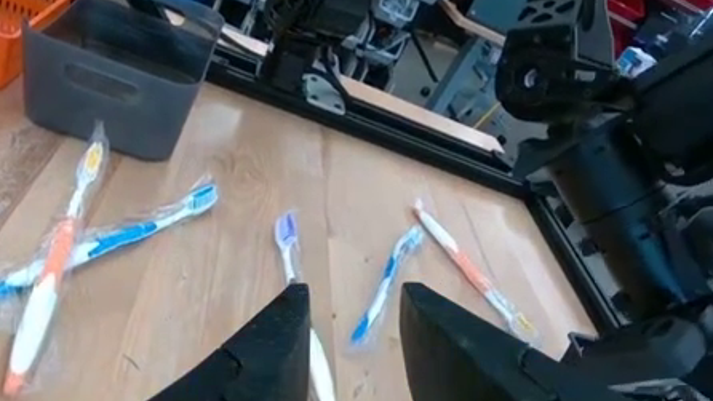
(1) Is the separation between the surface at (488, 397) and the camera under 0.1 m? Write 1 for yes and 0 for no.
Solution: 1
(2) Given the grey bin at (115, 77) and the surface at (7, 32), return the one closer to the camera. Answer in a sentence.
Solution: Looking at the grey bin at (115, 77) and the surface at (7, 32), the camera sits closer to the grey bin at (115, 77).
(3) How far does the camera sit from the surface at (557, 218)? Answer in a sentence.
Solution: The surface at (557, 218) lies at roughly 0.684 m from the camera.
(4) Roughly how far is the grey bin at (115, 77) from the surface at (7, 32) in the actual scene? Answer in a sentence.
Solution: Taking depth into account, the grey bin at (115, 77) and the surface at (7, 32) are 0.214 m apart.
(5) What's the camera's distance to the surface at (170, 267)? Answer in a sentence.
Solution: The range from the camera to the surface at (170, 267) is 0.350 m.
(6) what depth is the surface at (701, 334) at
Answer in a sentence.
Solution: In this image, the depth of the surface at (701, 334) is roughly 0.284 m.
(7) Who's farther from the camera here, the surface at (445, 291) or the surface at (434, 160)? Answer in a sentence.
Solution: Depth comparison of the surface at (445, 291) and the surface at (434, 160): the farther is the surface at (434, 160).
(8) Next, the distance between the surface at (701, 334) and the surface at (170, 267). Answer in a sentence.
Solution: In the real scene, the surface at (701, 334) and the surface at (170, 267) are separated by 0.316 m, point to point.
